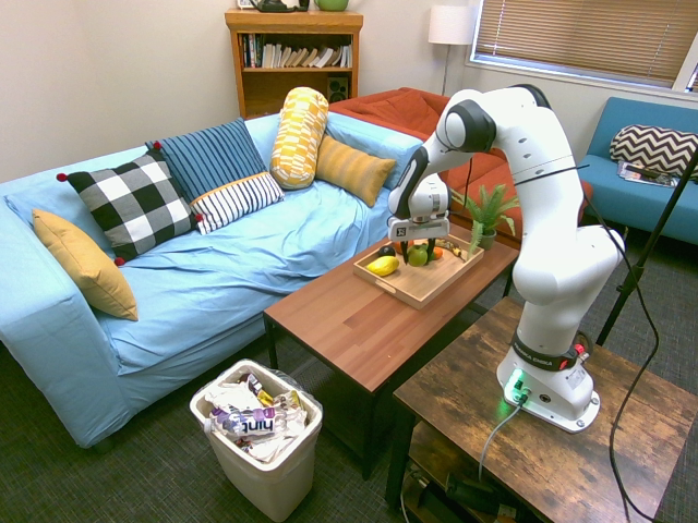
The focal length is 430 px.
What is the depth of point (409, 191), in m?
1.145
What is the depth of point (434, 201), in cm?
120.7
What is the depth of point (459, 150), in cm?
101.2
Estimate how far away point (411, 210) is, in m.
1.198
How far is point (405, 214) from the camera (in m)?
1.200
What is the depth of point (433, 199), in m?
1.206
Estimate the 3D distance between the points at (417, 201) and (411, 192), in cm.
5.6
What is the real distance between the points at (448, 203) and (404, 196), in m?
0.142
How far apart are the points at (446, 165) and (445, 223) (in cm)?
35.6
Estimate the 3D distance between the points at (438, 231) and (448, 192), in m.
0.207
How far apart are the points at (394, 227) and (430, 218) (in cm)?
11.4
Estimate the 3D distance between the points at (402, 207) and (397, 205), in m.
0.020
